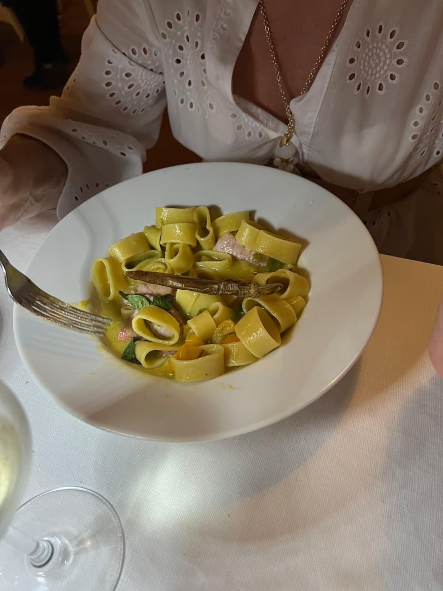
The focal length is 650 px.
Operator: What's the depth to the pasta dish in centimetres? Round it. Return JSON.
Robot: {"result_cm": 47}
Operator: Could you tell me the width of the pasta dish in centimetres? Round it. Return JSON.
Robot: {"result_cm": 15}
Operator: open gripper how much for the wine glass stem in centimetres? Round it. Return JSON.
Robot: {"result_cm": 1}
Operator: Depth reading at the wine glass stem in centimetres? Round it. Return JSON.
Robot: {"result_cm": 37}
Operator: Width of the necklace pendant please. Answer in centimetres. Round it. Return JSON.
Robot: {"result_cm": 2}
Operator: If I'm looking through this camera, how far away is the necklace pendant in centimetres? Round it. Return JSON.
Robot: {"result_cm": 54}
